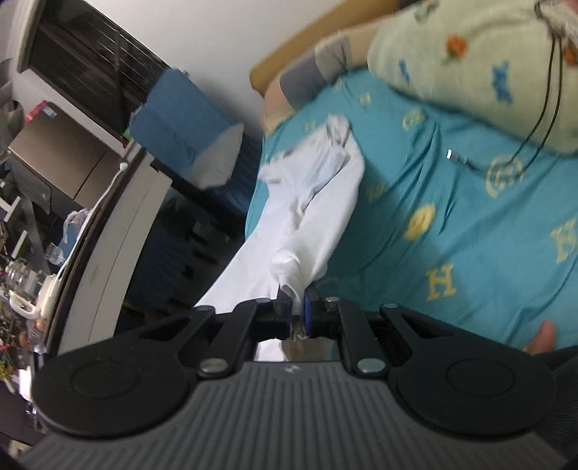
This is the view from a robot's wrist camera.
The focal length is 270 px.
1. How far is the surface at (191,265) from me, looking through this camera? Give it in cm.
From where the picture was taken, the surface at (191,265) is about 178 cm away.
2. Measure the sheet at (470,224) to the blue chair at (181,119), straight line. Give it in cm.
The blue chair at (181,119) lies at a distance from the sheet at (470,224) of about 147 cm.
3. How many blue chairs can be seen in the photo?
There is one blue chair.
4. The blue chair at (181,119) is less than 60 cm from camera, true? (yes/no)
No.
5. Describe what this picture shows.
A black gripper holds a long white cloth over a bed with a teal patterned sheet, with a blue chair and a cluttered desk to the left.
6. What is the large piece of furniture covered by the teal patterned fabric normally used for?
It is normally used for sleeping or resting on.
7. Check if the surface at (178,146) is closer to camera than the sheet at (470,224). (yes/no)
No.
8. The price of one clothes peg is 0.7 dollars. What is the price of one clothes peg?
One clothes peg costs 0.7 dollars.
